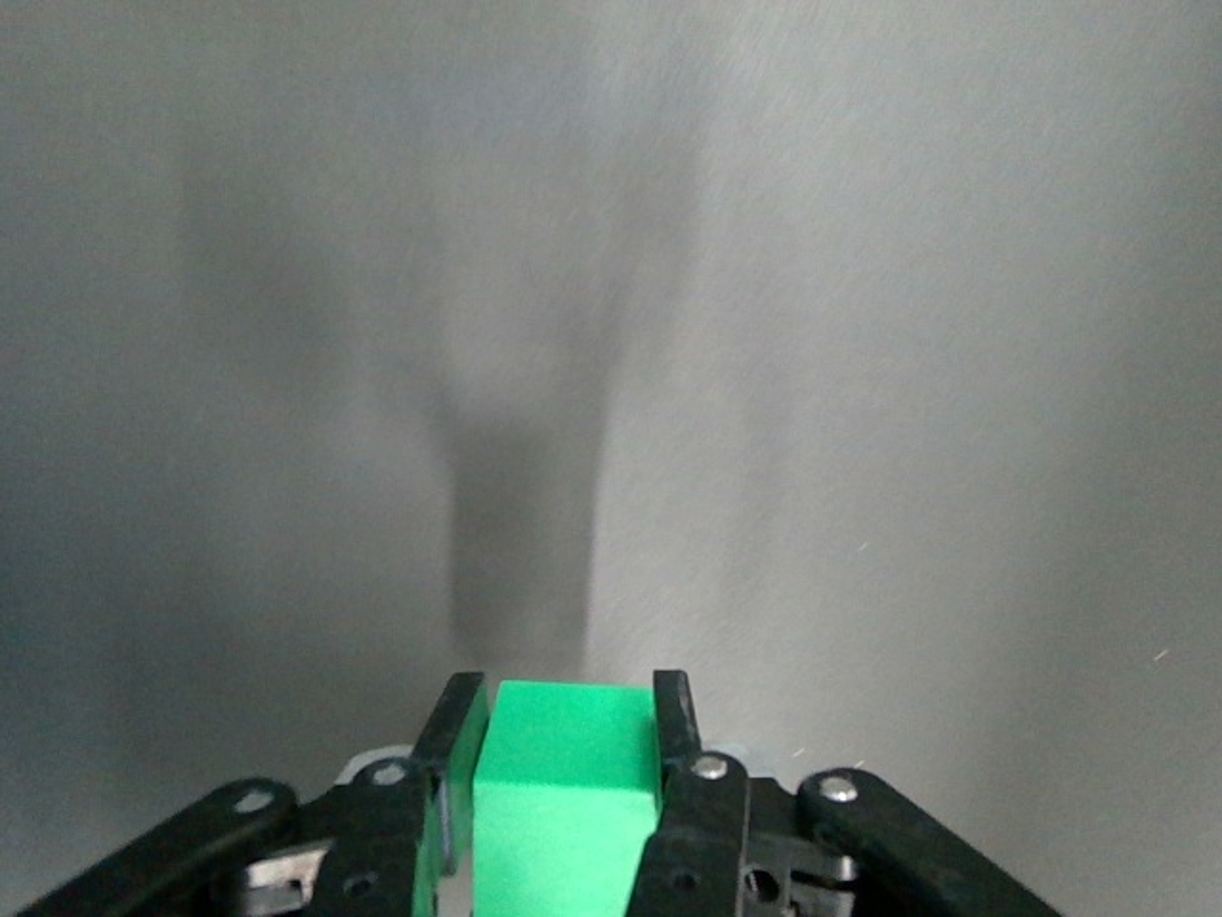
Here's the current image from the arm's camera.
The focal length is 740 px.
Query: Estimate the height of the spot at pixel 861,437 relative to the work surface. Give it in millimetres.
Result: about 0 mm
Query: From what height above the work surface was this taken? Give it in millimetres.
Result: about 226 mm
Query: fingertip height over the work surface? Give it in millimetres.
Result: about 80 mm
